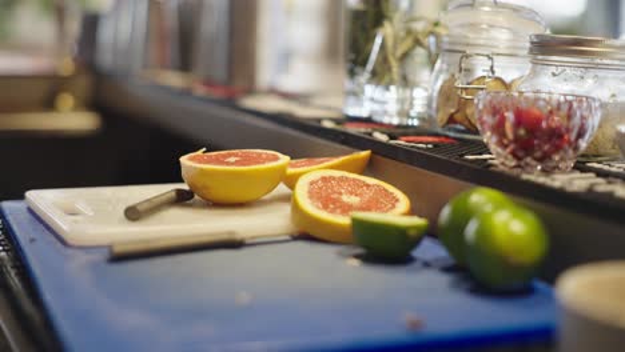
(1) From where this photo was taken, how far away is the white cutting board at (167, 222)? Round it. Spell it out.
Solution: Forty-six inches.
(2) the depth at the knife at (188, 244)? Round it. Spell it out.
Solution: Forty-four inches.
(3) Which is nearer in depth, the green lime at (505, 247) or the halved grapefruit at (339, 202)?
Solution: The green lime.
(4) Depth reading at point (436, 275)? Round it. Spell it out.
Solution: Forty-two inches.
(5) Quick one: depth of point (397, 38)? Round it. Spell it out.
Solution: Sixty-one inches.
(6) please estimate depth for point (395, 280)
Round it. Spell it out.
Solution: Forty-one inches.
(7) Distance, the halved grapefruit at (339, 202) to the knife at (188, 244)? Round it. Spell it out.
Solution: Six inches.
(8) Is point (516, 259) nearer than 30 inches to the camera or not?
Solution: No.
